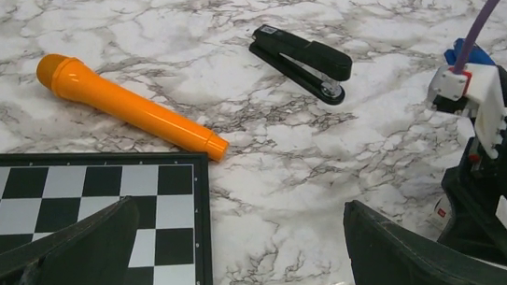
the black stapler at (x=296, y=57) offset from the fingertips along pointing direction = 0.33m.
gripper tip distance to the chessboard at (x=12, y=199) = 0.29m.
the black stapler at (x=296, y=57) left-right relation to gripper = Right.
